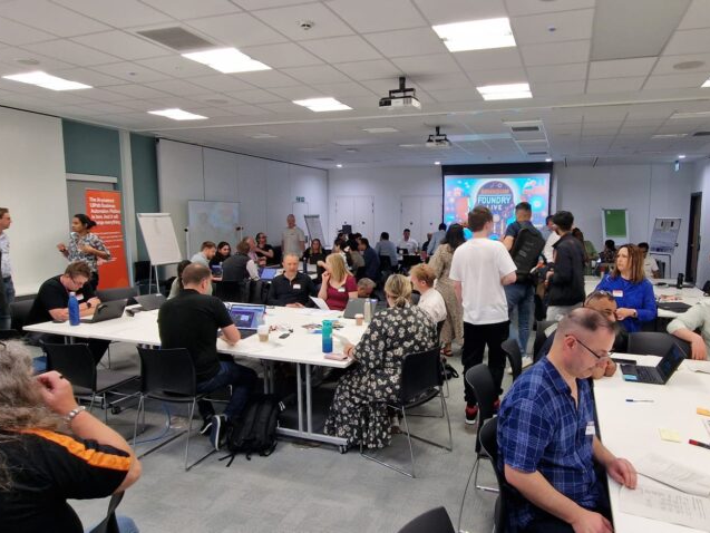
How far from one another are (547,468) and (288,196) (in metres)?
12.2

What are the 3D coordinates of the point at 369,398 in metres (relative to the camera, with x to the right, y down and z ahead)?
(0.12, 0.90, 3.30)

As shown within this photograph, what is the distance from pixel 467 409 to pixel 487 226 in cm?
149

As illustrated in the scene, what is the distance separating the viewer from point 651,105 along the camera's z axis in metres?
5.50

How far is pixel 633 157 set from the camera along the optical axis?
10705mm

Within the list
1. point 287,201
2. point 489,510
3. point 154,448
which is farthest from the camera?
point 287,201

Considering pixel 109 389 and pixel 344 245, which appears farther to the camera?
pixel 344 245

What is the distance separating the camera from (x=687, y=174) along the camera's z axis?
455 inches

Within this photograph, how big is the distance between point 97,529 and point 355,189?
13908 mm

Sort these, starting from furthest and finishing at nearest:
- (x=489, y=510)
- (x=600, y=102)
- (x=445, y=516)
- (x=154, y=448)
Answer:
(x=600, y=102) > (x=154, y=448) > (x=489, y=510) > (x=445, y=516)

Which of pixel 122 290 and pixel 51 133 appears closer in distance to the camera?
pixel 122 290

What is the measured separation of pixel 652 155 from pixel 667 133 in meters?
3.35

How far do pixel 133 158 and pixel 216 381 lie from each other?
6662 millimetres

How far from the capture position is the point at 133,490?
323 cm

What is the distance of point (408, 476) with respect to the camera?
10.2 ft

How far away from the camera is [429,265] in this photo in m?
4.59

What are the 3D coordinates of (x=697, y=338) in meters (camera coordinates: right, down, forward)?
(2.19, 0.46, 2.76)

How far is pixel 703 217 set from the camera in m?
10.2

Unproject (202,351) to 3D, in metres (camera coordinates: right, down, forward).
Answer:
(-1.04, 0.60, 3.57)

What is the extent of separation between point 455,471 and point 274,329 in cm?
191

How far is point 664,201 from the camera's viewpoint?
11790mm

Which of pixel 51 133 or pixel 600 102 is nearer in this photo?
pixel 600 102

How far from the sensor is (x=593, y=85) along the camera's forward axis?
15.9 ft
